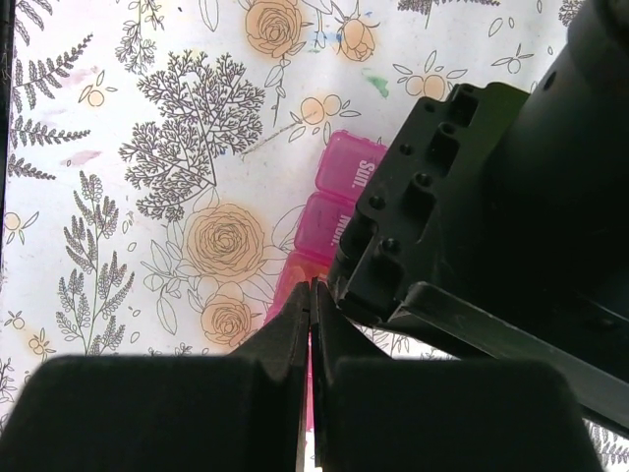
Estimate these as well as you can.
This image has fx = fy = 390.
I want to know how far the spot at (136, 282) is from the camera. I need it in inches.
7.6 inches
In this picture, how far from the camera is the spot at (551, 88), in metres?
0.065 metres
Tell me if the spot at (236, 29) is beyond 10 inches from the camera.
Nope
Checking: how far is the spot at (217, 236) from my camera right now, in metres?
0.193 metres
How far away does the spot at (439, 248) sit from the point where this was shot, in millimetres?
74 millimetres
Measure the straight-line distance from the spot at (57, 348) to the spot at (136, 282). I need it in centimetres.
5.5 centimetres
